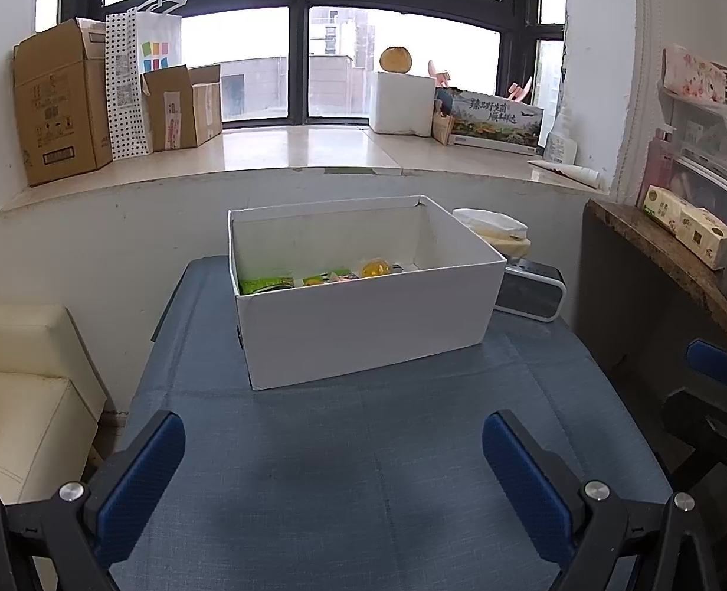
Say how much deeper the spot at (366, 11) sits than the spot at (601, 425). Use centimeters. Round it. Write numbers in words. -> fifty-five centimetres
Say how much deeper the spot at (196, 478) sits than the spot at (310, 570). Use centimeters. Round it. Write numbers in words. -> five centimetres
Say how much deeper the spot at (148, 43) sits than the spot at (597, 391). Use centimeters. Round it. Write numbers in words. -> twenty-five centimetres
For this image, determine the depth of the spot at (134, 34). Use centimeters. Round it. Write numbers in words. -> fifty-five centimetres
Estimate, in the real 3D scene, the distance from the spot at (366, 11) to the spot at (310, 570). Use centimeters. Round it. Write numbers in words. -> one hundred twenty-nine centimetres
